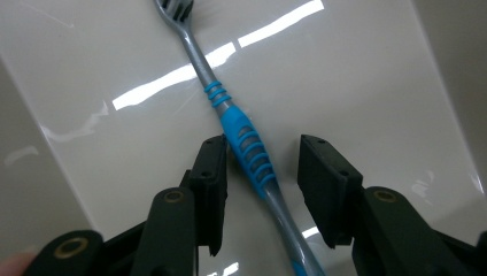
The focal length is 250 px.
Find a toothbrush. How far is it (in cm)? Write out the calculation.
Pixel: (256, 155)
Edges: (229, 143), (254, 129)
Size in pixels = √((254 - 229)² + (143 - 129)²) = 29 px
Actual size ≈ 1.1 cm
Distance = focal length · actual size / size in pixels = 250 · 1.1 / 29 = 9.5 cm
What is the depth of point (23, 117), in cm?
11.1
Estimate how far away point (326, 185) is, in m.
0.07
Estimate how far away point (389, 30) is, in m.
0.11
